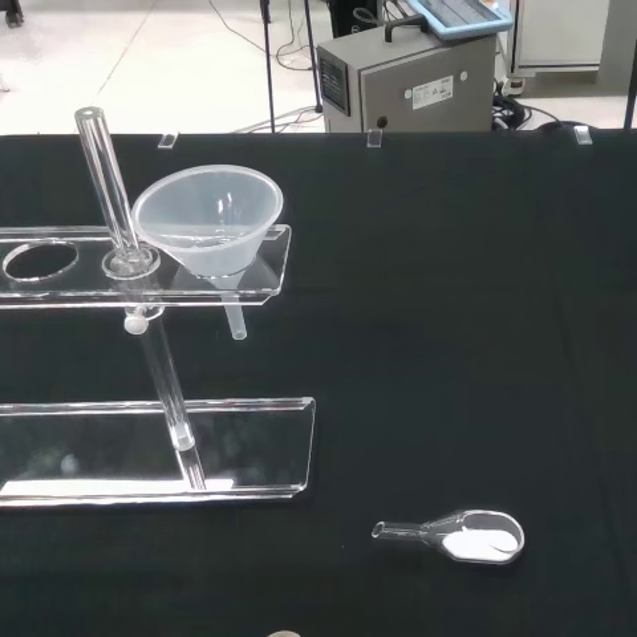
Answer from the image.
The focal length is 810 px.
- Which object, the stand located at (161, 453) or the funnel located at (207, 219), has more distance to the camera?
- The stand
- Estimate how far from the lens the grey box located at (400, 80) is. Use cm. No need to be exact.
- About 170 cm
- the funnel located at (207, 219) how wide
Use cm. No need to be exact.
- About 8 cm
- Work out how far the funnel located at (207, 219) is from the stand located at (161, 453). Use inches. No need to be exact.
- About 8 in
